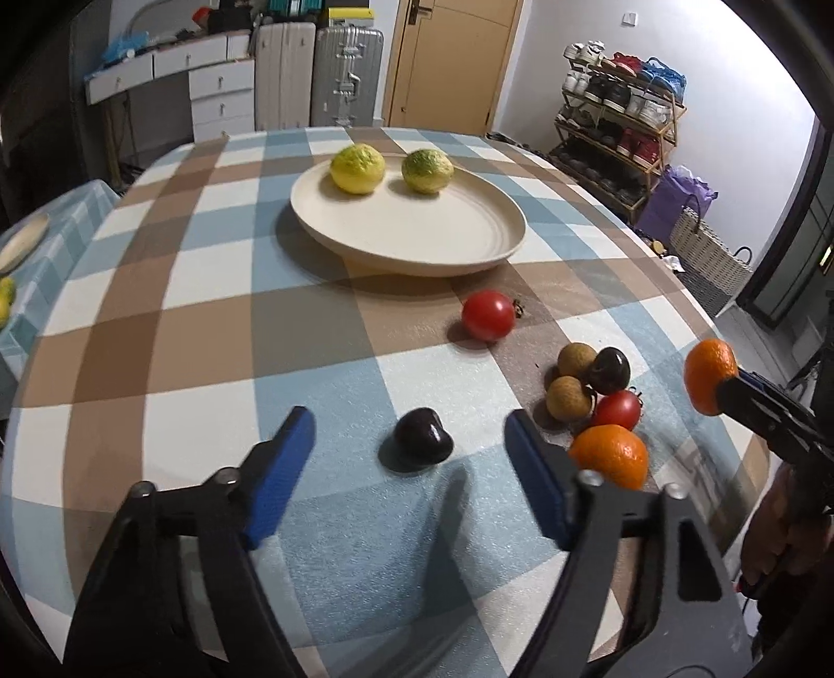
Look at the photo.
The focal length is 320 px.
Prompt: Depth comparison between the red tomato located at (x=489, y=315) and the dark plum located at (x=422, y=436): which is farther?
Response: I'd go with the red tomato.

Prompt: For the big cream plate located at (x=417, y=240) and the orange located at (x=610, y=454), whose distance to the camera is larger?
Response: That would be the big cream plate.

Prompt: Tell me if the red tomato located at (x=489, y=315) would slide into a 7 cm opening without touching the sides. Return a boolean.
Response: true

